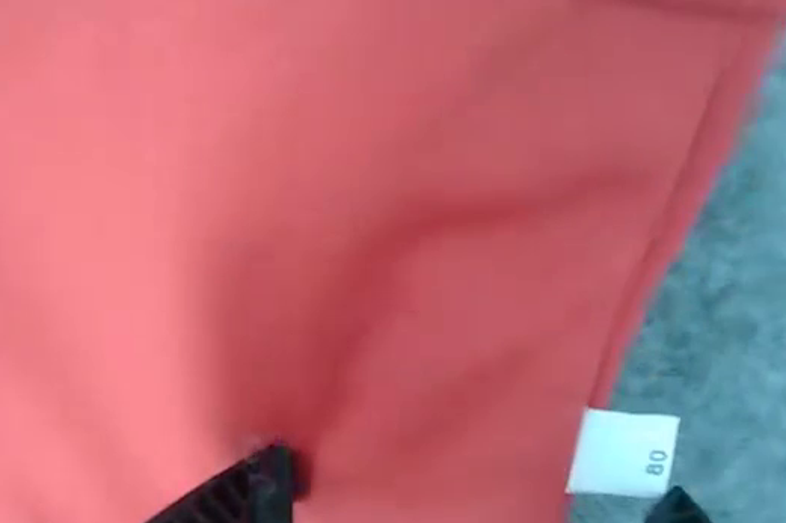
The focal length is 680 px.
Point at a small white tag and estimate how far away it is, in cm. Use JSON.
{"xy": [622, 452], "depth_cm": 13.2}
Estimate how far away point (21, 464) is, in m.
0.138
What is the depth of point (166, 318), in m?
0.126
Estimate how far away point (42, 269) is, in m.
0.126
